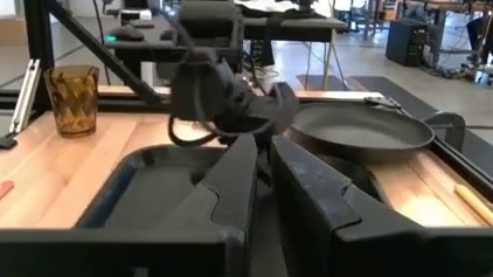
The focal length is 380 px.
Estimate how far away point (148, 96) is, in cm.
78.5
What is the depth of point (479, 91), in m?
3.81
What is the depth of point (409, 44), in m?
4.59
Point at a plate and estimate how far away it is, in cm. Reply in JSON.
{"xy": [356, 131], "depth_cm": 72.5}
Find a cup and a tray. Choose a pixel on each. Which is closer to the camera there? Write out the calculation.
Cup: pixel (75, 99), depth ≈ 64.8 cm
Tray: pixel (140, 181), depth ≈ 53.0 cm
Compare the depths: 53.0 < 64.8
Closer to the camera: tray
